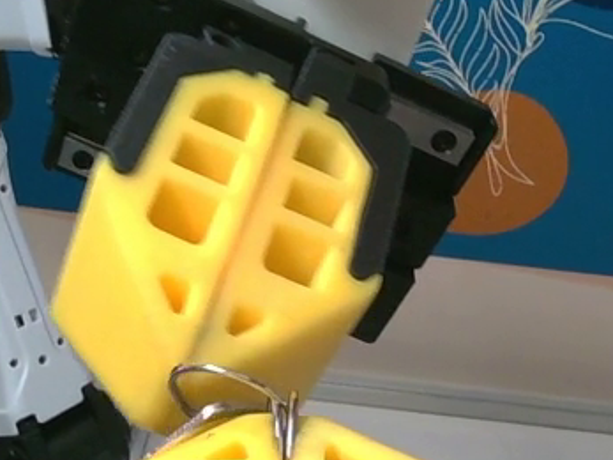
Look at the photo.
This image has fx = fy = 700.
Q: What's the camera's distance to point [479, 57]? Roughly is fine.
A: I'd say 66 centimeters.
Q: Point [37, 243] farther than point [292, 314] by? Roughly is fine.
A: That's about 66 centimeters.
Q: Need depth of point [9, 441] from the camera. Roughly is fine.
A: 43 centimeters.
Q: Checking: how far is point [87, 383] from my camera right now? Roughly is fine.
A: Its depth is about 47 centimeters.
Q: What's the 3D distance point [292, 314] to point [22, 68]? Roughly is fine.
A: It comes to 66 centimeters.
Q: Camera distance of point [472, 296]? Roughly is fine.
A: Point [472, 296] sits about 79 centimeters away.
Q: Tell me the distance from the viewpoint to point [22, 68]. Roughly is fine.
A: Maybe 67 centimeters.
